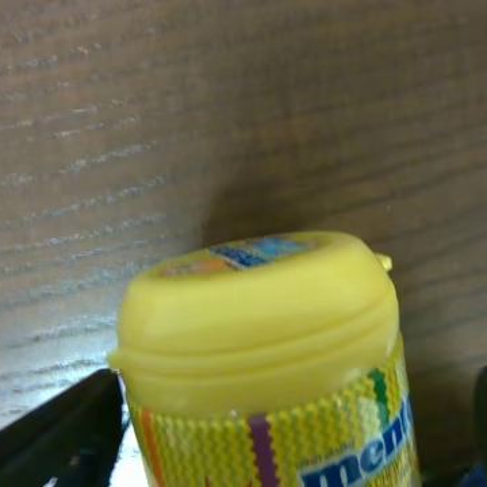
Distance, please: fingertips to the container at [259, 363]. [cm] About 3.0 centimetres
